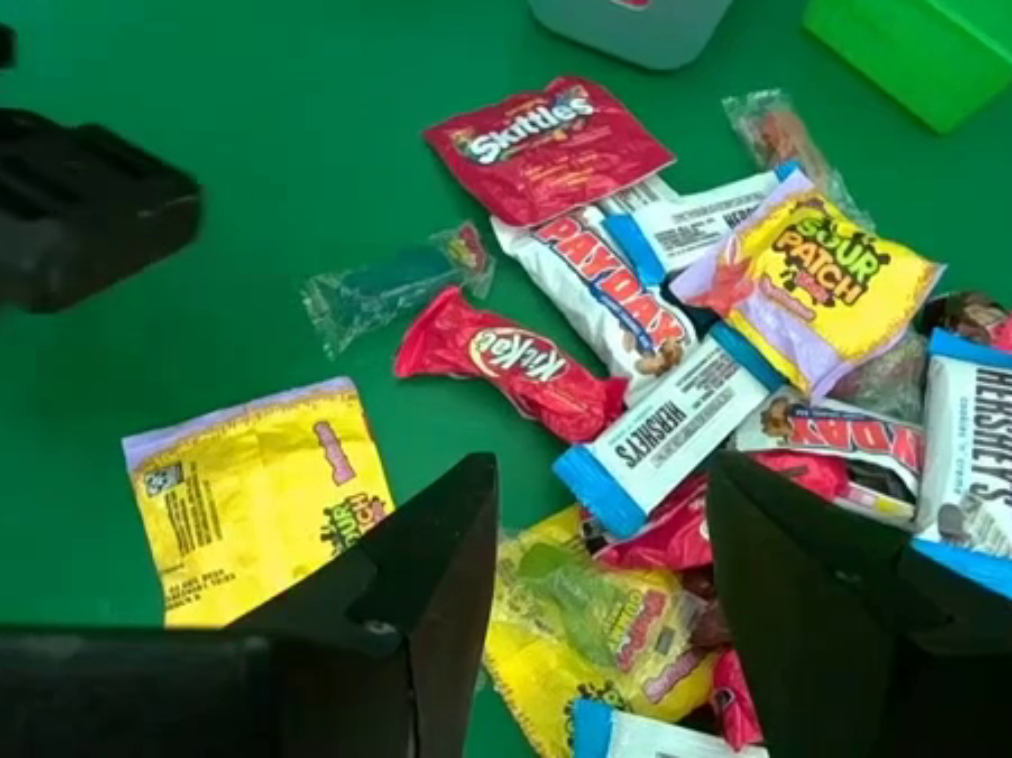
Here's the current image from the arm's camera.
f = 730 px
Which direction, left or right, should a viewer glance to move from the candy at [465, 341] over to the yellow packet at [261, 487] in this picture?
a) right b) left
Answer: b) left
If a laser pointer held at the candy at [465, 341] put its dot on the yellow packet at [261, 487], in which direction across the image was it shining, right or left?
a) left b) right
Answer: a) left
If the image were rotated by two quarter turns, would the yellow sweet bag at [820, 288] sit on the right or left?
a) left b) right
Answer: a) left
